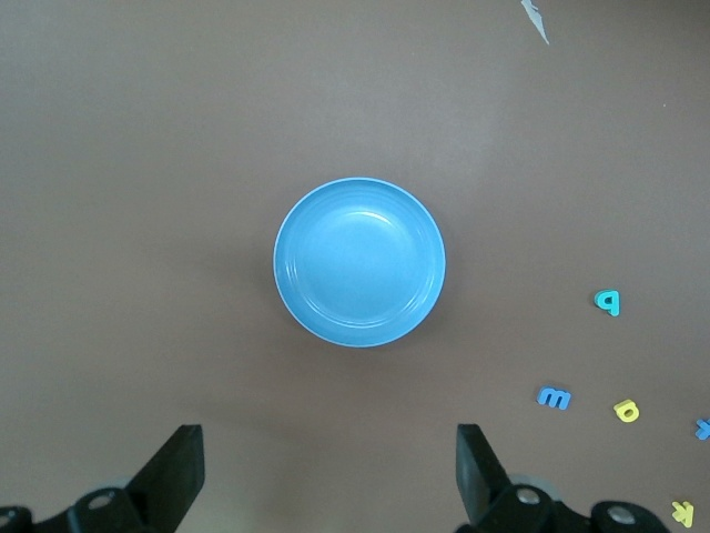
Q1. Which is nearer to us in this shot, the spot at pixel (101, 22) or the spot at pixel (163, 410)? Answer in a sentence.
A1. Looking at the spot at pixel (101, 22) and the spot at pixel (163, 410), what sits nearer the lens is the spot at pixel (101, 22).

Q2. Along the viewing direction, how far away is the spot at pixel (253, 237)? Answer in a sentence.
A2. The camera is separated from the spot at pixel (253, 237) by 51.7 centimetres.

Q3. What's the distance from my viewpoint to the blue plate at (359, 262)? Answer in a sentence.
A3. In camera coordinates, the blue plate at (359, 262) has a depth of 51.0 centimetres.

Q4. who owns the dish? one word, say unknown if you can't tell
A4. Unknown

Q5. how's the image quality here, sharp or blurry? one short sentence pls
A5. The image looks fairly sharp, with objects clearly outlined.

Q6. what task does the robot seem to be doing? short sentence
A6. Possibly tabletop pick-and-place with the letters and the dish, but nothing is being held so the exact task isn't clear.

